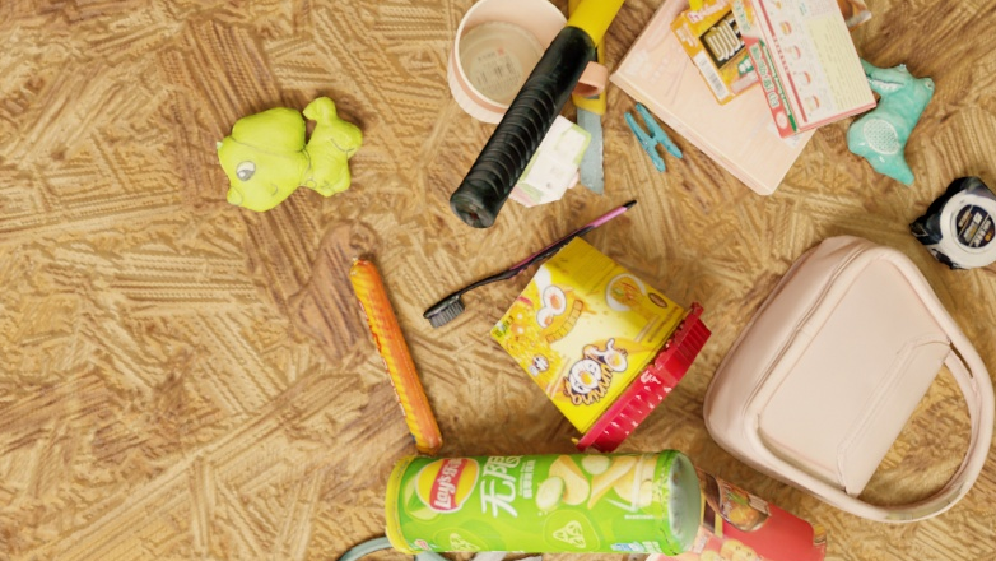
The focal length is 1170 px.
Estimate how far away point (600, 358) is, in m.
0.794
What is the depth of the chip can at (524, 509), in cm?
81.9
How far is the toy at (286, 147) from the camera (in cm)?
86.2
